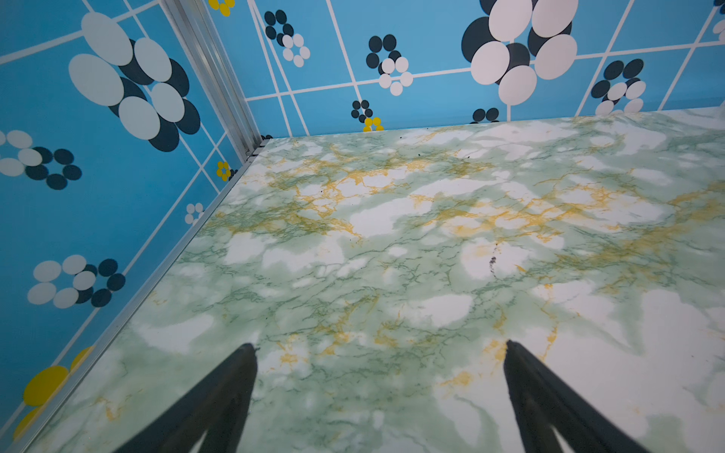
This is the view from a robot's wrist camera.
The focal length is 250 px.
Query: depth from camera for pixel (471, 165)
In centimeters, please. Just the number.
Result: 32.6
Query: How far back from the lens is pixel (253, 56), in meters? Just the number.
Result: 0.402
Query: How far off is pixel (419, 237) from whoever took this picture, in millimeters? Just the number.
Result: 252
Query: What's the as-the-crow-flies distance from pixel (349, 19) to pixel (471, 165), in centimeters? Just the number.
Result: 26.3
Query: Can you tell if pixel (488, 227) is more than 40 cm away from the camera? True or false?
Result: false
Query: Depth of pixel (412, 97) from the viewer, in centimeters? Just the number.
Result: 42.3
